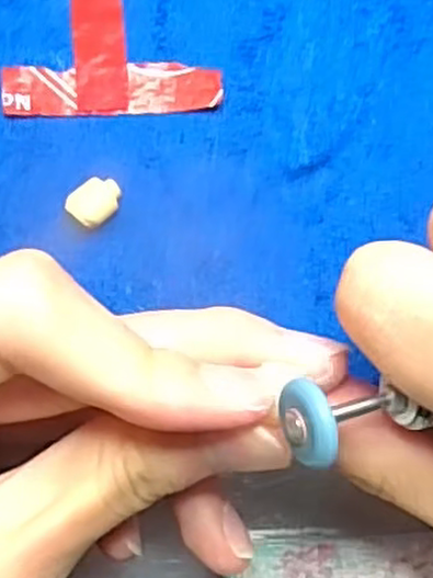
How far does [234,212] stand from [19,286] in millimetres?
102

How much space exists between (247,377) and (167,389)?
0.01 m

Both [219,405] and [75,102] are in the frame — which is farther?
[75,102]

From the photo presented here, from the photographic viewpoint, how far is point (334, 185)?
21.7cm

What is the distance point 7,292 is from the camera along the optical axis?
120 millimetres

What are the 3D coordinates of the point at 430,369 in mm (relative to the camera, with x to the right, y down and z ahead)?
(32, 12, 120)

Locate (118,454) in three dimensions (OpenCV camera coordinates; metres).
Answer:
(-0.018, 0.030, 0.141)

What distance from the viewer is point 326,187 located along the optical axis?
0.710 ft

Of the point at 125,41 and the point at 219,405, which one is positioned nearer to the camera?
the point at 219,405

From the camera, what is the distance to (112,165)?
0.21m

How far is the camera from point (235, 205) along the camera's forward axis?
21.4cm

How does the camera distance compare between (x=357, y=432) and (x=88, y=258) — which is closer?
(x=357, y=432)

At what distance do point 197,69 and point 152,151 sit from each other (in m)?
0.03

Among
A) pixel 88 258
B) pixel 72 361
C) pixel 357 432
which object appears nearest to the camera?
pixel 72 361

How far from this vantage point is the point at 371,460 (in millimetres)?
142

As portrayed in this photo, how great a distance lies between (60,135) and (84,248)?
0.03 m

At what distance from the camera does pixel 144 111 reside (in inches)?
8.56

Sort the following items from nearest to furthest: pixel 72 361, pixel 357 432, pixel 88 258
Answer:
pixel 72 361, pixel 357 432, pixel 88 258

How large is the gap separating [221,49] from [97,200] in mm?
57

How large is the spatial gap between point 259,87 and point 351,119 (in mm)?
27

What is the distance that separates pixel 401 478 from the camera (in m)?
0.14

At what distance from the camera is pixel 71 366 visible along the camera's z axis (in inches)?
4.78

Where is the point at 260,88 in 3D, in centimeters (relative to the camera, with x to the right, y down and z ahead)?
(1.2, -5.5, 22.0)
